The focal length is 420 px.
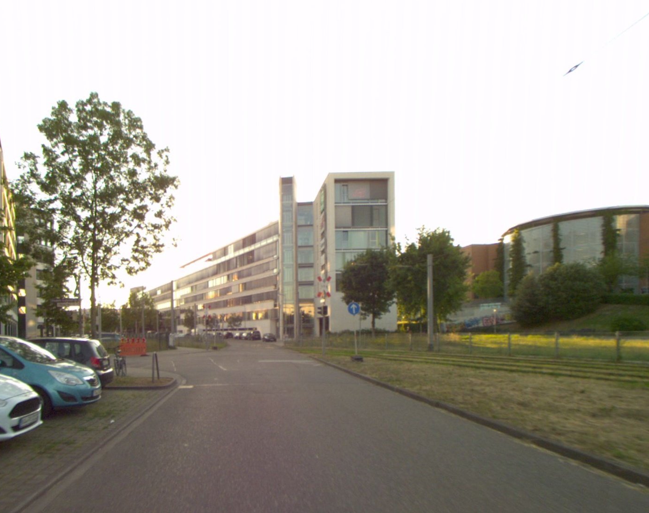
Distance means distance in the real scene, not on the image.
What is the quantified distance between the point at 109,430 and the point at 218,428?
1925 millimetres

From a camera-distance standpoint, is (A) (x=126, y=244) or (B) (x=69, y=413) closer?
(B) (x=69, y=413)

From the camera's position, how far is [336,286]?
210ft

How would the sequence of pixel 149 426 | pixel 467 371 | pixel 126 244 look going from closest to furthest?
1. pixel 149 426
2. pixel 126 244
3. pixel 467 371

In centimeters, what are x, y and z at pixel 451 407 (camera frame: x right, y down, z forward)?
(249, 308, 890)

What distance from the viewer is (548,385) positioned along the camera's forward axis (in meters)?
11.4

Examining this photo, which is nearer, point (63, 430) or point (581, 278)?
point (63, 430)

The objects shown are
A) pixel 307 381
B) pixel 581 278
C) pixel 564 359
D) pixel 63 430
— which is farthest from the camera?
pixel 581 278

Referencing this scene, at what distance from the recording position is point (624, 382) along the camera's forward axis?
12.4 m

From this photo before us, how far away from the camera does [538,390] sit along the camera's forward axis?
11.0 metres

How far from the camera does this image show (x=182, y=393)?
36.5ft

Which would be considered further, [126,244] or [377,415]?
[126,244]

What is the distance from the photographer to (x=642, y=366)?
18.1 m

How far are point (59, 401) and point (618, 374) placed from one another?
15.6 metres

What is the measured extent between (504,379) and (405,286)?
23.6 metres

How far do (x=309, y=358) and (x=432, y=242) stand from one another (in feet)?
57.3

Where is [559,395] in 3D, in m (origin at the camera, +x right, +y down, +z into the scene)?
(4.90, 3.05, 9.94)

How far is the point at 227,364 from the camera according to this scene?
67.6ft

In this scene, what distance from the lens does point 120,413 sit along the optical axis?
7.82 metres

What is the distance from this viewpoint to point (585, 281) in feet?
240

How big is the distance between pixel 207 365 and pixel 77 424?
1376 centimetres

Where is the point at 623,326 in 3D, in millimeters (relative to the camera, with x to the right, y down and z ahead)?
(35518, 9308, 60097)

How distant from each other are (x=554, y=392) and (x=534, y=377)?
3286 millimetres
